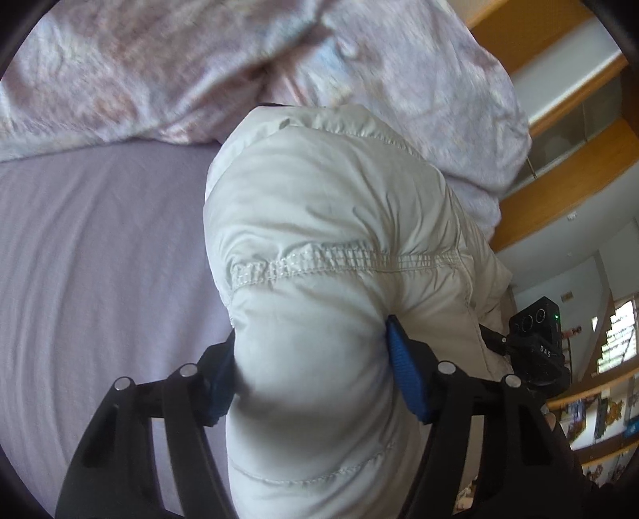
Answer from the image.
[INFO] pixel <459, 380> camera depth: 67 mm
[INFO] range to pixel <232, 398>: 85 mm
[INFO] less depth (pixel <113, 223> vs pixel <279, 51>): pixel <113, 223>
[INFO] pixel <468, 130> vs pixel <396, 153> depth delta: 143 mm
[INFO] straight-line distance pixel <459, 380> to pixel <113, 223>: 259 mm
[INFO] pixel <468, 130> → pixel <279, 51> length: 282 mm
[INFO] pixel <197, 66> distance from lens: 157 mm
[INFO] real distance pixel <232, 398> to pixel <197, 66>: 263 mm
